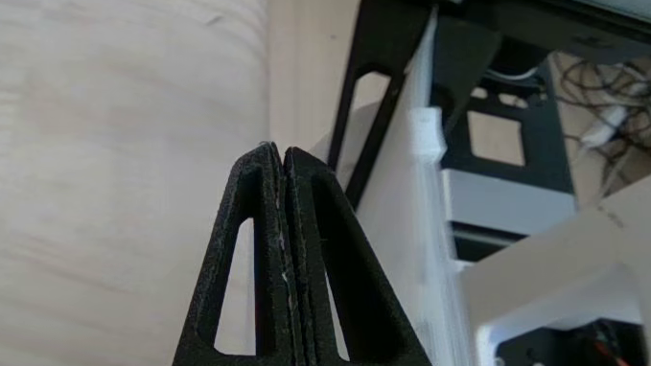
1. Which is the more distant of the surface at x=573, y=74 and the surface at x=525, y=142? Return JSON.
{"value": "surface at x=573, y=74"}
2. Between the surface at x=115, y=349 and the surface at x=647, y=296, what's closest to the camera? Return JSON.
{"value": "surface at x=115, y=349"}
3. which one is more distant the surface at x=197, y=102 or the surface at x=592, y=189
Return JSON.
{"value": "surface at x=592, y=189"}
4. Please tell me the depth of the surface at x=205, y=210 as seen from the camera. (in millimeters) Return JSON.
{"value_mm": 286}
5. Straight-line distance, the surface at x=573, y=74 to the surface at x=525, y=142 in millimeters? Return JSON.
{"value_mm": 1181}
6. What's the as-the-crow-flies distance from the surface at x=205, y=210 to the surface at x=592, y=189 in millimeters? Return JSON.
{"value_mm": 1431}
